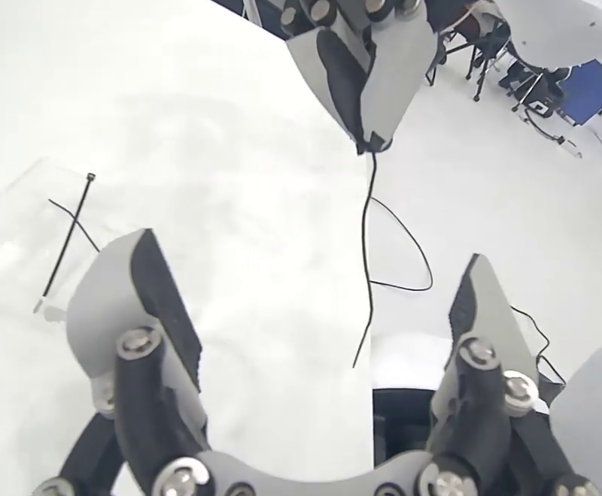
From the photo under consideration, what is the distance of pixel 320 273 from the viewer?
1.140 ft

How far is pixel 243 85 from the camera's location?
47.8 centimetres

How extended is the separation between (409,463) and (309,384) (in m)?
0.224

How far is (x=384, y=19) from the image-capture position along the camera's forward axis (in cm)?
12.3

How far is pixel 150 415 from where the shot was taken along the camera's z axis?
0.237 feet

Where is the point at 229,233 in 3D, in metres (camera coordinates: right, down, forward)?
(-0.064, -0.013, 0.328)

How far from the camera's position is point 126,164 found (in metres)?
0.322

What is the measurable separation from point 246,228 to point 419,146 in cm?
193.8

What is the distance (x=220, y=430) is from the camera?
9.07 inches

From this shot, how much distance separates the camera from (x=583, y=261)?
2.138 metres

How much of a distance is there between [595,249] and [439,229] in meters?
1.492

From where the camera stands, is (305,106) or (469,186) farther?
(469,186)

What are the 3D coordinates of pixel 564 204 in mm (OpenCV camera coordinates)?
(1912, -319, 2498)

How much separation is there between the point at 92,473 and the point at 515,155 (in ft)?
10.143

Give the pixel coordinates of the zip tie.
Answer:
(364, 249)

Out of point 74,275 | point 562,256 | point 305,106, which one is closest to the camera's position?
point 74,275

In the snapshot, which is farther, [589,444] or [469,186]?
[469,186]

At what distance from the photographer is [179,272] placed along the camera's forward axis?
284 mm
